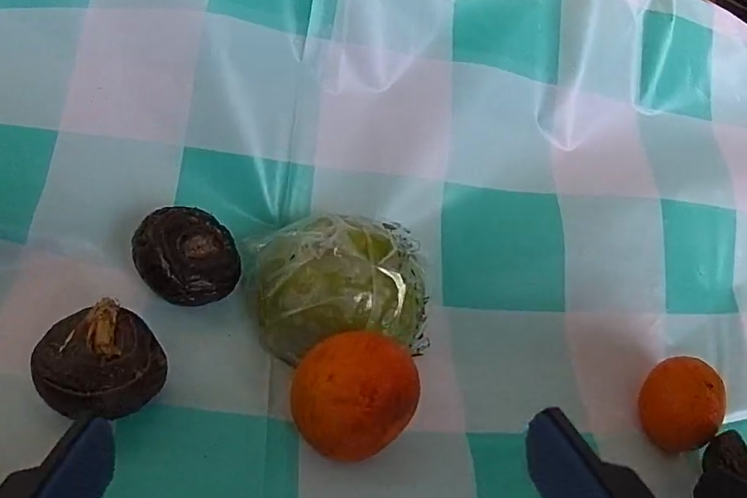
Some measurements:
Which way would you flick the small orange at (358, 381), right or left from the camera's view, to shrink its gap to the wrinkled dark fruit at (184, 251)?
left
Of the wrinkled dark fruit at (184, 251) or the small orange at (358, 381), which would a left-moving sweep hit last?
the wrinkled dark fruit
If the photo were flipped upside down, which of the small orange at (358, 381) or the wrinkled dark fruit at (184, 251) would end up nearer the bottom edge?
the wrinkled dark fruit
